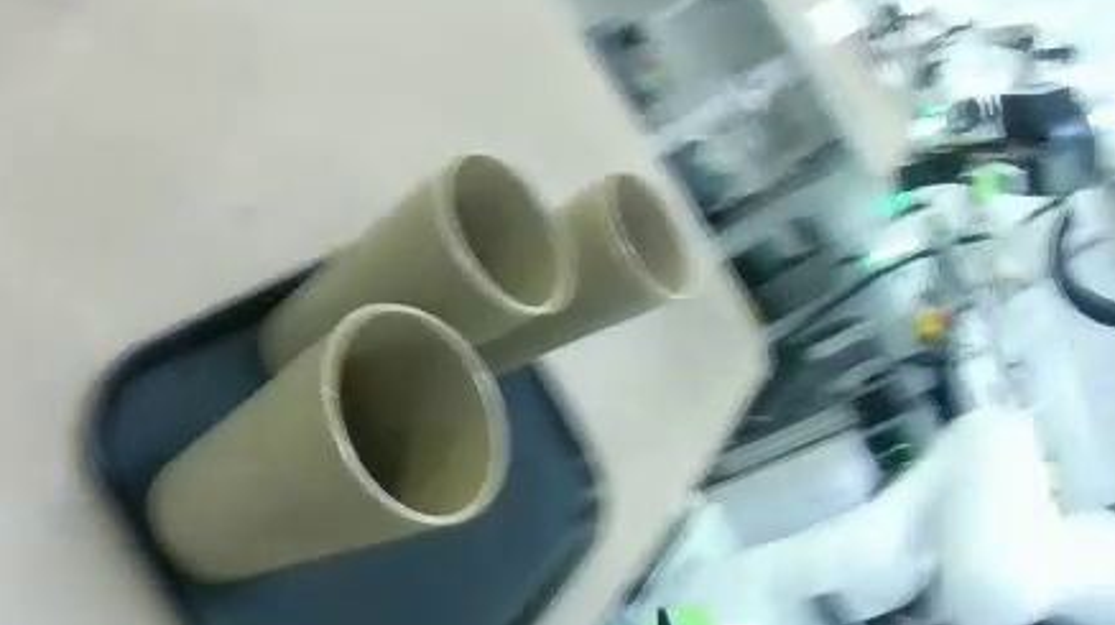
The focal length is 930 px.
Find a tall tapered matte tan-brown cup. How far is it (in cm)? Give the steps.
Pixel: (281, 488)
Endpoints: (265, 385), (392, 539)
Span in pixels = √((392 - 265)² + (539 - 385)²) = 200 px
Actual span ≈ 7.5 cm
Depth = focal length × actual span / span in pixels = 930 × 7.5 / 200 = 34.9 cm
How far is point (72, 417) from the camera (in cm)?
41.6
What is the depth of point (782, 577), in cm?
85.1
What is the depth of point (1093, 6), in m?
3.777
